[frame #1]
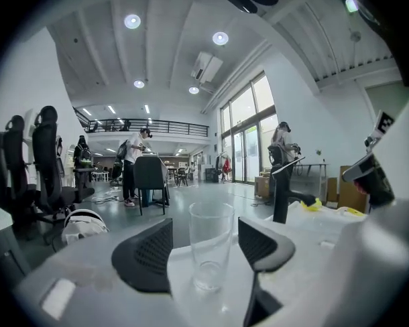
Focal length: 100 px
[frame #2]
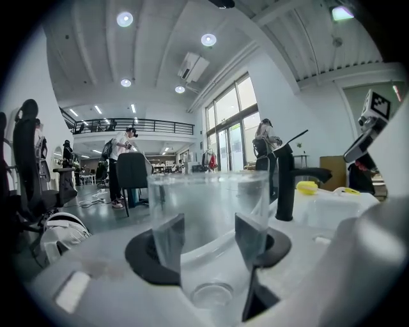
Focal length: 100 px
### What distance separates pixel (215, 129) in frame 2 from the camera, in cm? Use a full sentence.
The estimated depth of pixel (215, 129) in frame 2 from the camera is 480cm.

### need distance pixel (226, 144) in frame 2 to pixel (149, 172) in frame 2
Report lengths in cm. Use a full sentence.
The direct distance between pixel (226, 144) in frame 2 and pixel (149, 172) in frame 2 works out to 368cm.

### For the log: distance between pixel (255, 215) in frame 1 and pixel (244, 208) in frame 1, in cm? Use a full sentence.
Pixel (244, 208) in frame 1 lies at a distance from pixel (255, 215) in frame 1 of about 29cm.

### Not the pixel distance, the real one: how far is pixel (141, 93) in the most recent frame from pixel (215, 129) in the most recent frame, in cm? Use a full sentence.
Taking depth into account, pixel (141, 93) in the most recent frame and pixel (215, 129) in the most recent frame are 503cm apart.

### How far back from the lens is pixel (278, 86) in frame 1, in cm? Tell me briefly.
From the lens, pixel (278, 86) in frame 1 is about 214cm away.

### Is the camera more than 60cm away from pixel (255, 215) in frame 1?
Yep

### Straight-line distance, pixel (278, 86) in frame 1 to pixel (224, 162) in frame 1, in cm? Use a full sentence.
The direct distance between pixel (278, 86) in frame 1 and pixel (224, 162) in frame 1 works out to 353cm.

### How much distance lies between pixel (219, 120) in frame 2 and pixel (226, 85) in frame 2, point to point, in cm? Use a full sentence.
The Euclidean distance from pixel (219, 120) in frame 2 to pixel (226, 85) in frame 2 measures 174cm.

